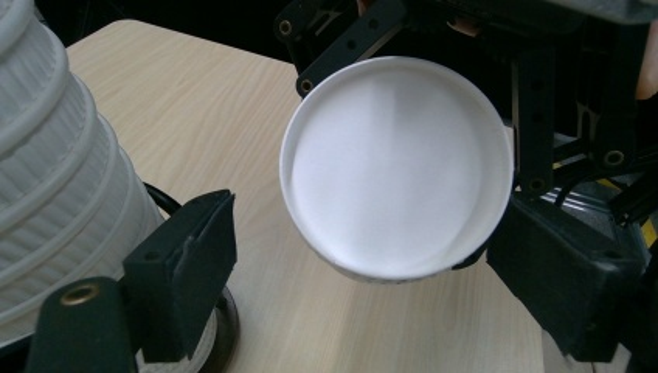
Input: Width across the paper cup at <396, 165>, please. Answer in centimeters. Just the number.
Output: 6
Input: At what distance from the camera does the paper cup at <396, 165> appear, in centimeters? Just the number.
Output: 9
